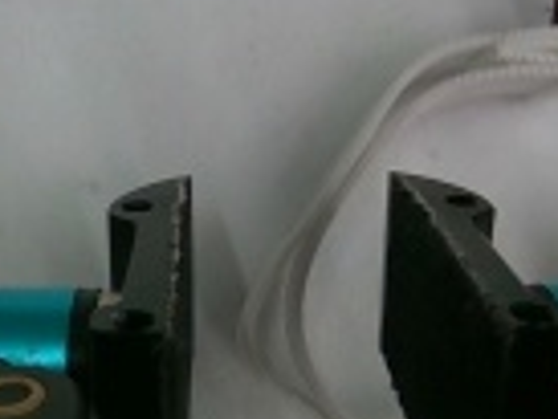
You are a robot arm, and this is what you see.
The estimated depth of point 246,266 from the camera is 119mm.
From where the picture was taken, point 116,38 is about 117mm away.
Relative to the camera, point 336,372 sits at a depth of 120mm.
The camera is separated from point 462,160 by 126mm.
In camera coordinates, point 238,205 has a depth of 119mm.
